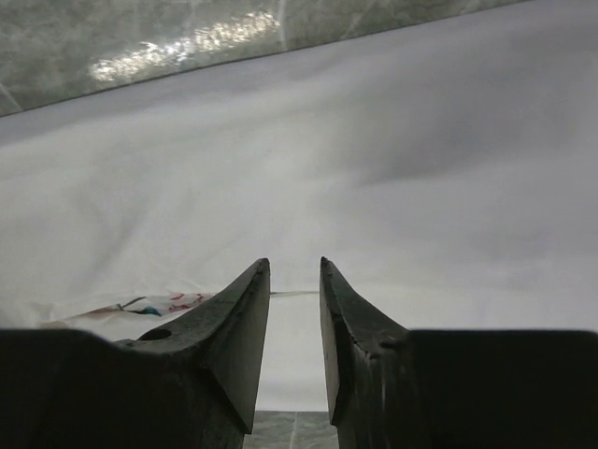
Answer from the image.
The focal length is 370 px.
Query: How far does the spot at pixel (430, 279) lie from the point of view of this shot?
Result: The depth is 21.1 cm.
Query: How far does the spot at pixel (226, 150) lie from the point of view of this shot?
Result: The depth is 18.4 cm.
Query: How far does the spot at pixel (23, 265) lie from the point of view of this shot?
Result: The depth is 24.5 cm.
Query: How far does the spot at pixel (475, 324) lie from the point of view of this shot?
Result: The depth is 22.5 cm.
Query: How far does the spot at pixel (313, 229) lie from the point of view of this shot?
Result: The depth is 20.2 cm.
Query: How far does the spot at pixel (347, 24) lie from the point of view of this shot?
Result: The depth is 14.9 cm.
